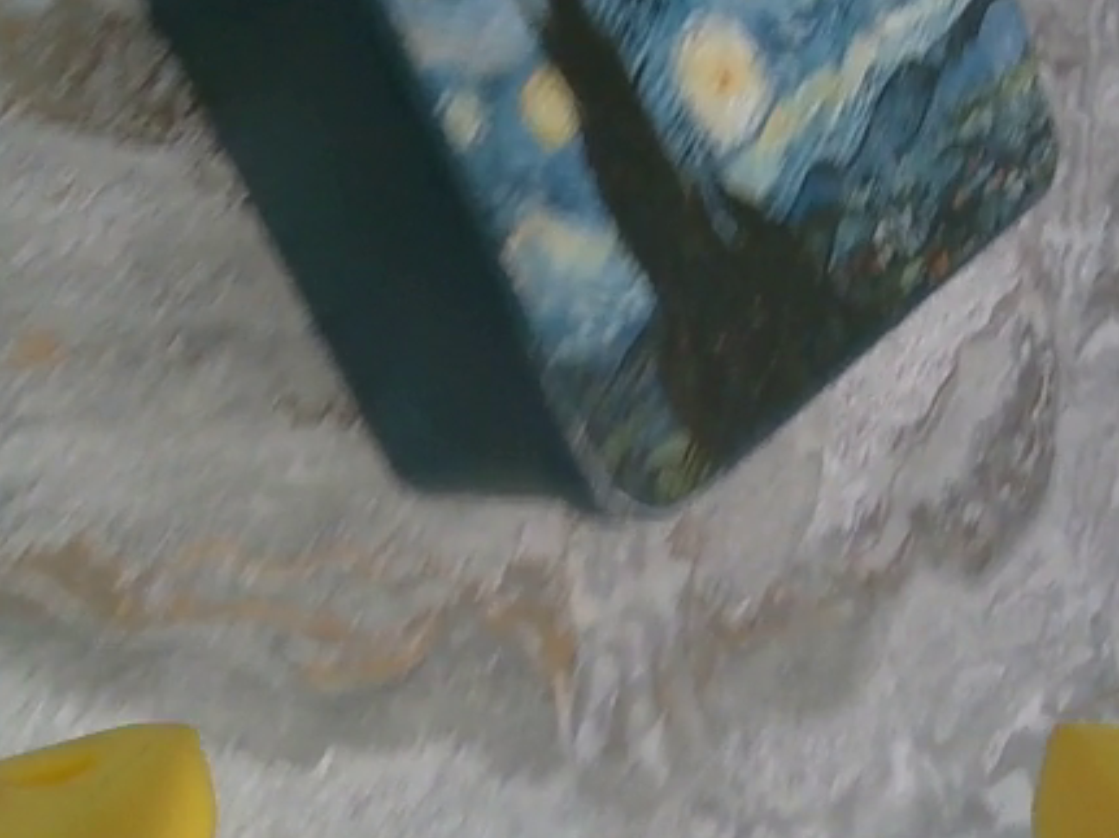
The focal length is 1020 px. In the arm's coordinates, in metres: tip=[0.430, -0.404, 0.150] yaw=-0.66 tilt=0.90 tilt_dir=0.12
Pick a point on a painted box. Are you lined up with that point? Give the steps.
Painted box: pixel (647, 86)
Spot straight below the gripper: (153, 650)
Error right in the image ≈ 0.045 m
Error up in the image ≈ 0.093 m
Image right, in the arm's axes = (cos(yaw), sin(yaw)) = (cos(-0.66), sin(-0.66)) = (0.790, -0.613)
Image up, in the arm's axes = (-sin(yaw), cos(yaw)) = (0.613, 0.790)
Move = error right · image right + error up · image up = 0.045 · (0.790, -0.613) + 0.093 · (0.613, 0.790) = (0.093, 0.046) m
Target = tip + move = (0.430, -0.404) + (0.093, 0.046) = (0.523, -0.358) m
Length of the move = √(0.093² + 0.046²) = 0.104 m
Lined up (within 0.02 m)? 0.104 ≥ 0.02, so no
